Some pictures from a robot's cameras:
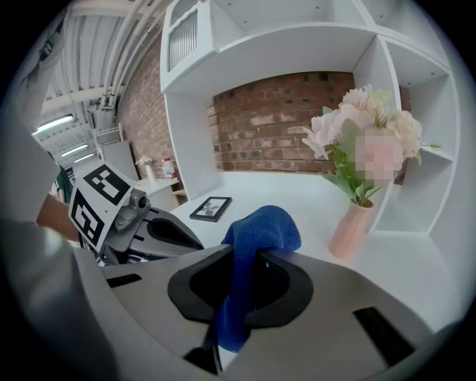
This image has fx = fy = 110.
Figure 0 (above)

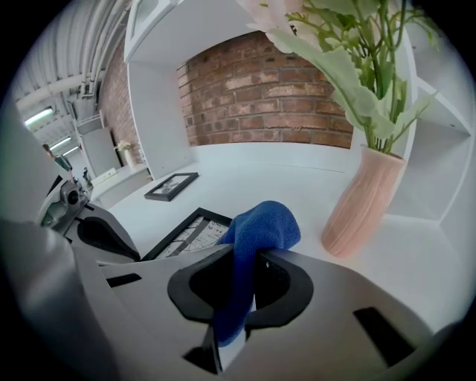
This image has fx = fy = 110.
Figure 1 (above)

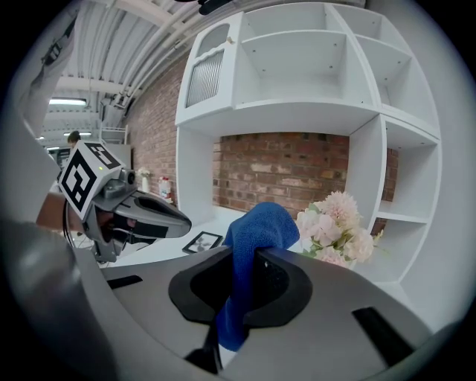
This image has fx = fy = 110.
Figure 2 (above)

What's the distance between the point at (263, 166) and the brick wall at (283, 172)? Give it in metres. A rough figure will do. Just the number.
0.11

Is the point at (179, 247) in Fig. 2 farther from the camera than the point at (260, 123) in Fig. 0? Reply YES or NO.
NO

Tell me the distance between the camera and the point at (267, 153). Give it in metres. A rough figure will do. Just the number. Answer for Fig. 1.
0.40

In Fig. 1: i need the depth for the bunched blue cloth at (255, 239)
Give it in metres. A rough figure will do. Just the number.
0.09

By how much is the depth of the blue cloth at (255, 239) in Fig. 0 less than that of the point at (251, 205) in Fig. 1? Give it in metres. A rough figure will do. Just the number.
0.13

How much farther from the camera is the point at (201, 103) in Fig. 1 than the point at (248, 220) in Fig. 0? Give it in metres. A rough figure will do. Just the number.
0.35

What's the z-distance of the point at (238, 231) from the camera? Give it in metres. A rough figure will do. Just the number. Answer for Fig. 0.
0.10

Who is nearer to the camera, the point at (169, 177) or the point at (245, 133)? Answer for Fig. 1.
point at (169, 177)

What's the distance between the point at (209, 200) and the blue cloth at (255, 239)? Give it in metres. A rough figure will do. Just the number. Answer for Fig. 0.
0.42

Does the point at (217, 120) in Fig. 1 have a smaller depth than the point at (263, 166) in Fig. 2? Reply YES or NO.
YES

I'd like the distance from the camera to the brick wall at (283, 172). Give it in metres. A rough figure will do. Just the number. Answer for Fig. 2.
0.56

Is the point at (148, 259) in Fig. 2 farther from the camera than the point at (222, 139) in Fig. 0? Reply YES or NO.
NO

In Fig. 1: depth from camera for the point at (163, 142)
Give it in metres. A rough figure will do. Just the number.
0.40

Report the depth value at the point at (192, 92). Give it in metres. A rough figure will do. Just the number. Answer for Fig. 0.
0.39

